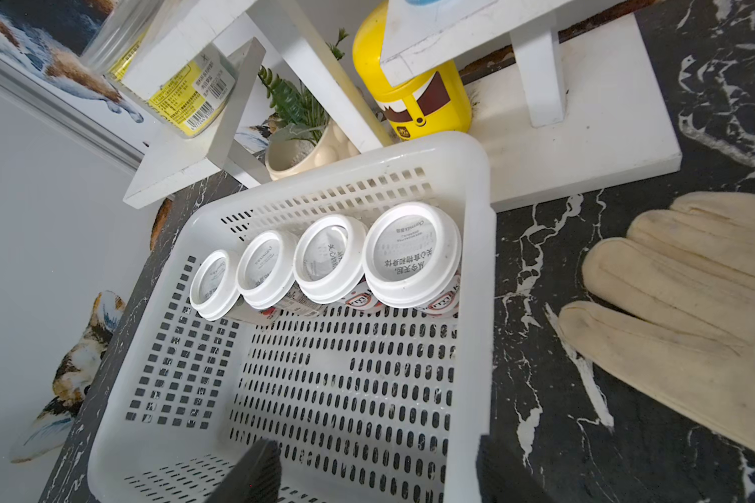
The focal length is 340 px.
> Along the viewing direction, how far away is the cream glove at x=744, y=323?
18.3 cm.
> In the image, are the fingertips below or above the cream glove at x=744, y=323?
Below.
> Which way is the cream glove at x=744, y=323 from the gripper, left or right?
Right.
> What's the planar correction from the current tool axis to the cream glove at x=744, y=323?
Right: 19.9 cm, then down: 2.1 cm.
